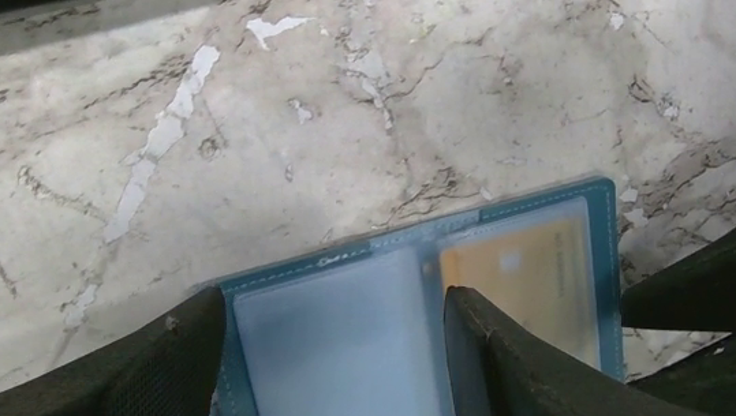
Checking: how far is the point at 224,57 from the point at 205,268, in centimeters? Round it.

Just about 6 centimeters.

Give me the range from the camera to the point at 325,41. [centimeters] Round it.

18 centimeters from the camera.

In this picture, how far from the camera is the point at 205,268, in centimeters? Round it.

18 centimeters or so.

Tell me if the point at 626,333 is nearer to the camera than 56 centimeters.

Yes.

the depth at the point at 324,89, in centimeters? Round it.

That's 18 centimeters.

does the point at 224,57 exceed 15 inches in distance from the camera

No.

